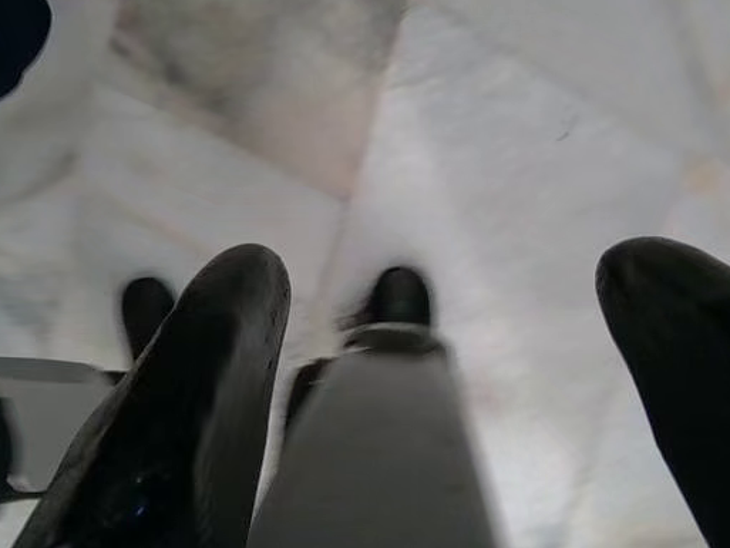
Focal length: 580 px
The camera depth at the spot at column 97, row 194 is 595 mm.
The spot at column 367, row 77 sits 574 mm from the camera.
Between the spot at column 299, row 40 and the spot at column 367, row 77, the distance is 79 mm.
The camera sees the spot at column 454, row 236 at a depth of 591 mm.
Along the camera's viewing axis, the spot at column 342, row 91 is 577 mm out.
The spot at column 581, row 172 and the spot at column 342, row 91 are 257 mm apart.
